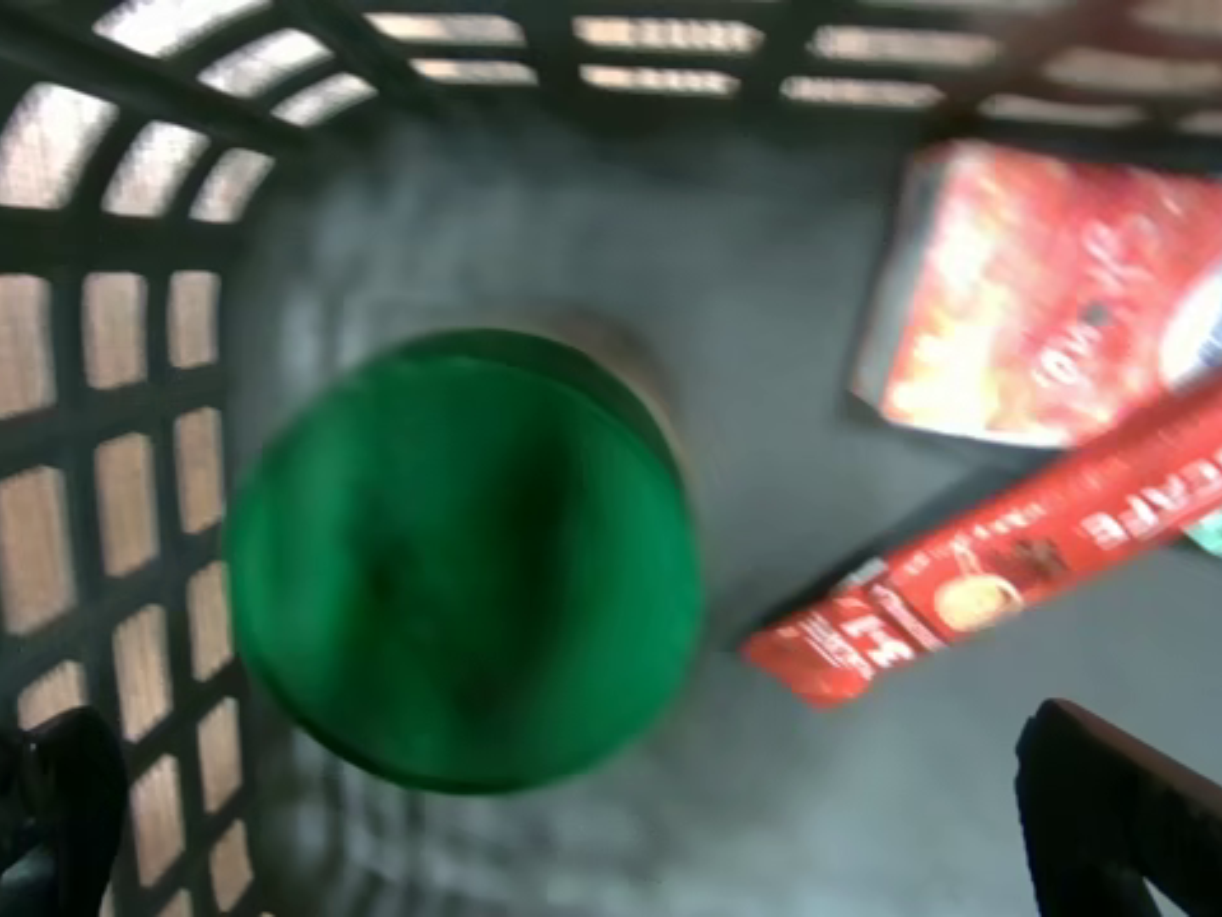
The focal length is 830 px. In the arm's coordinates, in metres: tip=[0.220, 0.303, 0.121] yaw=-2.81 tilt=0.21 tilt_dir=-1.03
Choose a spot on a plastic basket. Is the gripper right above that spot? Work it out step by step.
Plastic basket: at (133, 205)
Where the gripper would land: (590, 660)
Gap right in the picture ≈ -0.083 m
Gap up in the picture ≈ 0.062 m
Picture right, in the arm's axes = (cos(yaw), sin(yaw)) = (cos(-2.81), sin(-2.81)) = (-0.946, -0.326)
Picture up, in the arm's axes = (-sin(yaw), cos(yaw)) = (0.326, -0.946)
Move = gap right · picture right + gap up · picture up = -0.083 · (-0.946, -0.326) + 0.062 · (0.326, -0.946) = (0.099, -0.032) m
Target = tip + move = (0.220, 0.303) + (0.099, -0.032) = (0.319, 0.271) m
Length of the move = √(0.099² + (-0.032)²) = 0.104 m
Lined up (within 0.02 m)? 0.104 ≥ 0.02, so no
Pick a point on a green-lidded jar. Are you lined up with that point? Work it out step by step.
Green-lidded jar: at (462, 538)
Where the gripper would land: (590, 660)
Gap right in the picture ≈ -0.018 m
Gap up in the picture ≈ 0.017 m
Picture right, in the arm's axes = (cos(yaw), sin(yaw)) = (cos(-2.81), sin(-2.81)) = (-0.946, -0.326)
Picture up, in the arm's axes = (-sin(yaw), cos(yaw)) = (0.326, -0.946)
Move = gap right · picture right + gap up · picture up = -0.018 · (-0.946, -0.326) + 0.017 · (0.326, -0.946) = (0.023, -0.010) m
Target = tip + move = (0.220, 0.303) + (0.023, -0.010) = (0.243, 0.293) m
Length of the move = √(0.023² + (-0.010)²) = 0.025 m
Lined up (within 0.02 m)? 0.025 ≥ 0.02, so no
